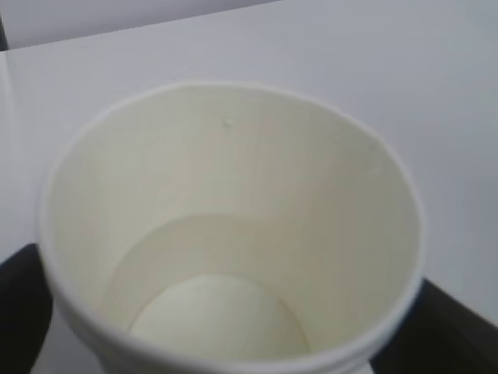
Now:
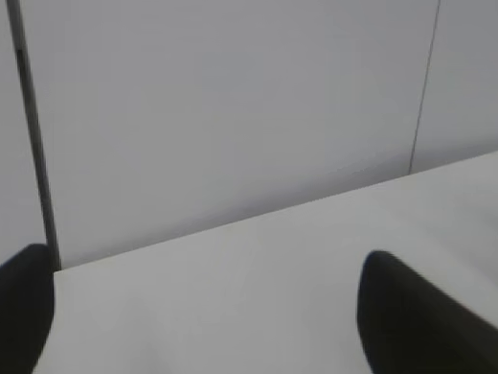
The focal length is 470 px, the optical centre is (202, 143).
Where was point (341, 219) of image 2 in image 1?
[340, 8]
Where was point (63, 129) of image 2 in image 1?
out of view
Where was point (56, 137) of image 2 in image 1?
out of view
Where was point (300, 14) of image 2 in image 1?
out of view
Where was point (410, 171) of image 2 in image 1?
out of view
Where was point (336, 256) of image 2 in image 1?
[335, 39]
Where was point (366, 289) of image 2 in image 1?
on the gripper
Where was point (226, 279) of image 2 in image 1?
[206, 58]
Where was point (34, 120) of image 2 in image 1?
out of view
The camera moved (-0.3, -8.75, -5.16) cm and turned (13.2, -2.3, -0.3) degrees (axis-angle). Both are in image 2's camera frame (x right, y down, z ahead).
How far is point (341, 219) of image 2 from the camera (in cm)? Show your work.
Match in image 1: (340, 8)
Lens distortion: small
With the camera's turn undone = (340, 8) rotated by (-13.2, 2.3, 0.3) degrees = (356, 120)
Parallax in y = 120 − 219 = -99 px
Pixels from centre = 120 − 143 = -23 px
Depth = (focal length × move down − pixels from centre × move ahead) ÷ parallax = (470 × (-8.75) − (-23) × (-5.16)) ÷ (-99) = (-4112.5 − 118.68) ÷ (-99) = -4231.18 ÷ (-99) = 42.7 cm
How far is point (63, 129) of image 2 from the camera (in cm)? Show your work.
Match in image 1: out of view, so can't triangulate
Depth ≈ 33.4 cm
